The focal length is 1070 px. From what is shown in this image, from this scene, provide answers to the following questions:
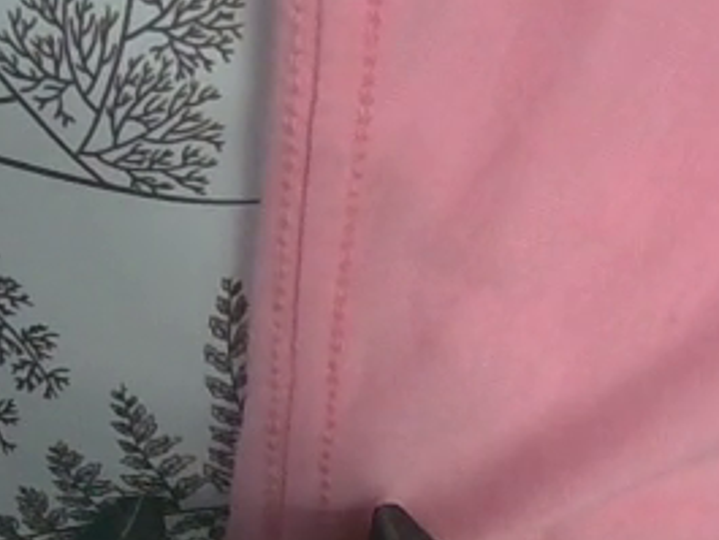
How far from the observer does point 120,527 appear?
12.6 centimetres

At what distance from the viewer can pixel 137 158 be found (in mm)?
126

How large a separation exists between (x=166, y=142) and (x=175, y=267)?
0.052ft

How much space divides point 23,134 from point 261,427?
0.162 feet

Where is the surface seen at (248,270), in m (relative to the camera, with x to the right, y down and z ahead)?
(-0.014, 0.000, 0.134)

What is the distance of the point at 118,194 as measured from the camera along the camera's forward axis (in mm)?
127

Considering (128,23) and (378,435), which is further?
(378,435)

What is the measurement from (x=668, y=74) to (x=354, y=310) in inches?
1.84

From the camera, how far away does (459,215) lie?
5.31 inches

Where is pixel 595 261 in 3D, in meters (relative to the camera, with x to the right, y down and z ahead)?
(0.030, -0.001, 0.140)

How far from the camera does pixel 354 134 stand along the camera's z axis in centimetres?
12.9

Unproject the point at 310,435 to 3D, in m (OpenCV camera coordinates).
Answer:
(-0.007, 0.023, 0.145)

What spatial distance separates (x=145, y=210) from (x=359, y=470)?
0.048m

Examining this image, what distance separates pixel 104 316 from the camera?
133mm

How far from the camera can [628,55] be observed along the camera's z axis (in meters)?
0.131

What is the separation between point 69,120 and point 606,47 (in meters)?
0.063

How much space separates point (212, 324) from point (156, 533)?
1.20 inches

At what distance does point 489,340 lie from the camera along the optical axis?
0.467 feet

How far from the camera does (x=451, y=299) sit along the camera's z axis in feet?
0.458
